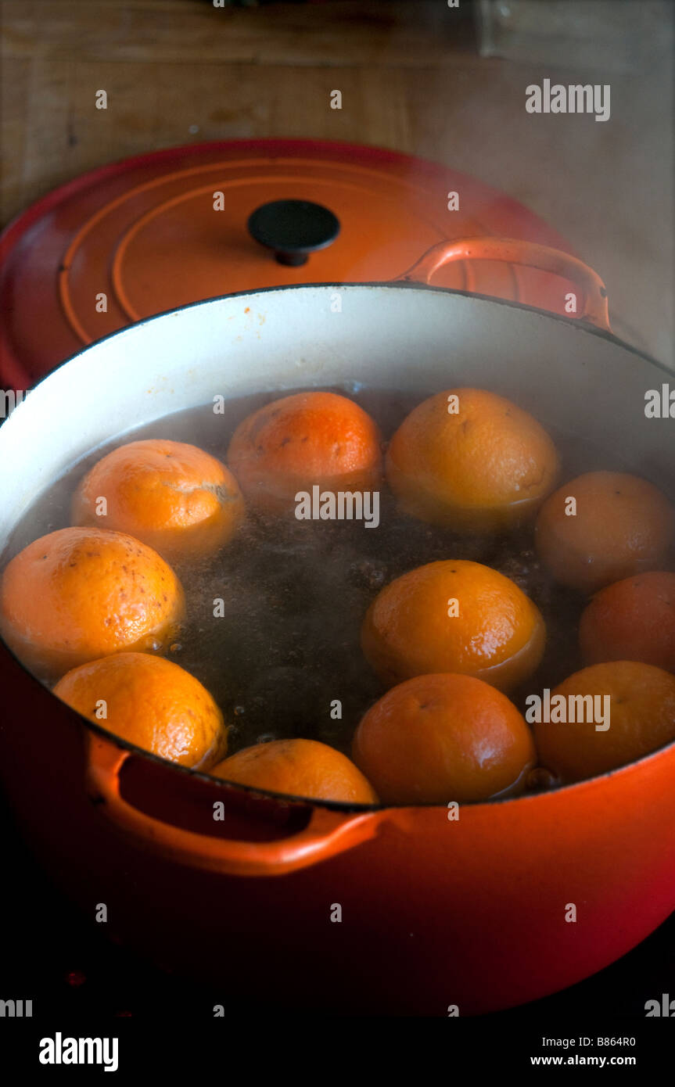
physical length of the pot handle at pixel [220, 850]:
97 mm
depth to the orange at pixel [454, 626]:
585 mm
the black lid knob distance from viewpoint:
778 mm
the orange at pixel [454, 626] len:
79 mm
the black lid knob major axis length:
52 mm
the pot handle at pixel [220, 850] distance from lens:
463 mm
